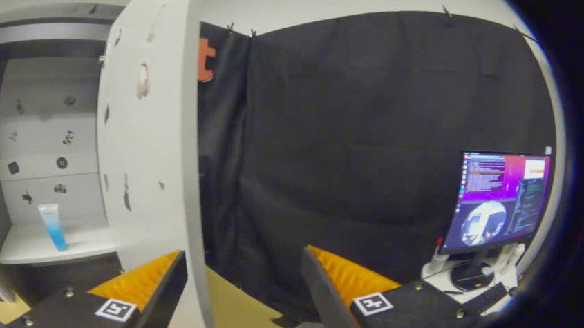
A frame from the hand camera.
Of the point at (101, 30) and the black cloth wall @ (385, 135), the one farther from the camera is the black cloth wall @ (385, 135).
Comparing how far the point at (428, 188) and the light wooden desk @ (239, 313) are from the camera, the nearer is the light wooden desk @ (239, 313).
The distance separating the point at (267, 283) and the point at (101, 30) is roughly 55.2 in.
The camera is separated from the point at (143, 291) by 2.8 in.
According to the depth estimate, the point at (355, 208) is 30.4 in from the camera.
